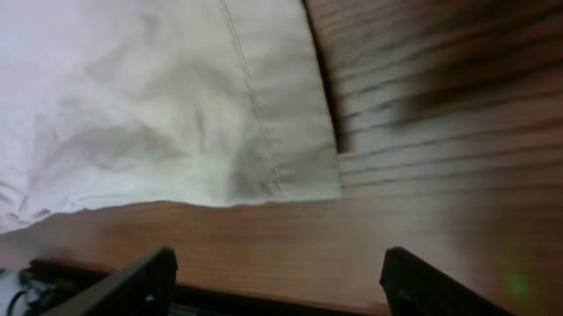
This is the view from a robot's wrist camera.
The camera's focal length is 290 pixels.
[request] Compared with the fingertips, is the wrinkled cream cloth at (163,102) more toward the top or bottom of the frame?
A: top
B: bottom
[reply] A: top
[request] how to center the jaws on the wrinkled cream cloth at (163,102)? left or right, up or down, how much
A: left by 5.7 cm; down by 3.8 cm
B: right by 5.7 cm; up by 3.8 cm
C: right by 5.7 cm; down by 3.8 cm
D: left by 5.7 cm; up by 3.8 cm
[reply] D: left by 5.7 cm; up by 3.8 cm
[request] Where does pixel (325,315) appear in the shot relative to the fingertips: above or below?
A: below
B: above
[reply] A: below
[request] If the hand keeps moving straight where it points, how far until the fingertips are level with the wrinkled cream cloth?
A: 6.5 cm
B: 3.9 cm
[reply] A: 6.5 cm
